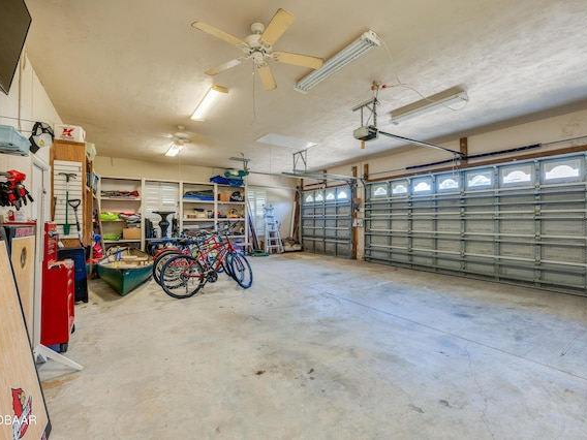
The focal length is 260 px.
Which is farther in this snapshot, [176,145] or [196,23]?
[176,145]

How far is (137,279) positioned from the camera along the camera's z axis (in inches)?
167

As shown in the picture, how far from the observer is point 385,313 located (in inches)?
136

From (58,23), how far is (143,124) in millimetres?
2588

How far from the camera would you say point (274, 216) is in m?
9.86

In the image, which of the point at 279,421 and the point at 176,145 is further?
the point at 176,145

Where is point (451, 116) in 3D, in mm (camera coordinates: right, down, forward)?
(2703, -1789, 4593)

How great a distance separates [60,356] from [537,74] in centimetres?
583

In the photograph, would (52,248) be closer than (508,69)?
Yes

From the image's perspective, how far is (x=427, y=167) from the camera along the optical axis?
252 inches

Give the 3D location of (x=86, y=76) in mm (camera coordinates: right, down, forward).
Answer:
(-2563, -1767, 3142)

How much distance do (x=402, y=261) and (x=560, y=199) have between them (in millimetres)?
3215

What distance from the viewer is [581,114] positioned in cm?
442

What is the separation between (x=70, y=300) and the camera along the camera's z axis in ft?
8.10

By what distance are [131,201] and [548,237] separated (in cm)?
964

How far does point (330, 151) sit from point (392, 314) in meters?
4.52

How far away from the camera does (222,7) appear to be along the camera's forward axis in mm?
2168

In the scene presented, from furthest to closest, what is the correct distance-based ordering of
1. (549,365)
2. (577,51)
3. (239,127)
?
(239,127) → (577,51) → (549,365)

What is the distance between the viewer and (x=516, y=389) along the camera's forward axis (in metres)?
1.94

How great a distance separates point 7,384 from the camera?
1.17 m

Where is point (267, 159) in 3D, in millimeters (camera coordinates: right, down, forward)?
(-784, -1766, 7607)

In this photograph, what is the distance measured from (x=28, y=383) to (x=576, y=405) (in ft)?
10.8

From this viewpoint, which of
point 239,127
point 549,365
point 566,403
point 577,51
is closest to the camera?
point 566,403
